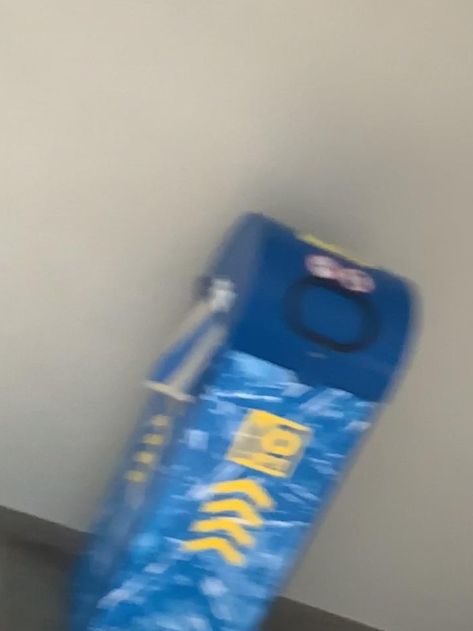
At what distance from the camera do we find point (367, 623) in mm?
2978

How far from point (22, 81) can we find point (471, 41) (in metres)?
1.03

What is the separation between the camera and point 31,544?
272cm

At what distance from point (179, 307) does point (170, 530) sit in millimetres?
604

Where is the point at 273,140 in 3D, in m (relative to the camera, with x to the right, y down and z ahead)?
(0.09, -0.41, 2.51)

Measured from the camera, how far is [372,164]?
100 inches

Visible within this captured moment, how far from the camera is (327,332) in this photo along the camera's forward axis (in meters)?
2.16

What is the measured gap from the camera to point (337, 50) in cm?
246

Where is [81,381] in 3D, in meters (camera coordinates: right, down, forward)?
(-0.39, 0.17, 2.66)

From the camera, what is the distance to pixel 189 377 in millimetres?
2282

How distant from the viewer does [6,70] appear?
7.87ft

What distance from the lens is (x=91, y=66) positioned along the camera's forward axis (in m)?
2.41

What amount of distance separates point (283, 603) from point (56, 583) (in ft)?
2.15

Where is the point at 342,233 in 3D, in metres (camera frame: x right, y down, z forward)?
(0.26, -0.20, 2.61)

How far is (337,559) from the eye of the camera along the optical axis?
291cm
